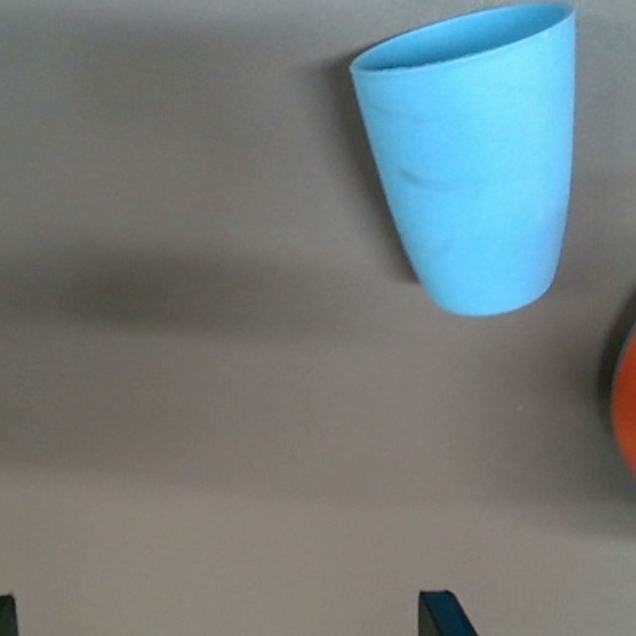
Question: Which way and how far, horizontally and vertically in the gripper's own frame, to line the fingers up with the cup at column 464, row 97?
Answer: 77 millimeters to the right, then 136 millimeters up

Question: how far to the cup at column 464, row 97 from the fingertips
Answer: roughly 172 millimeters

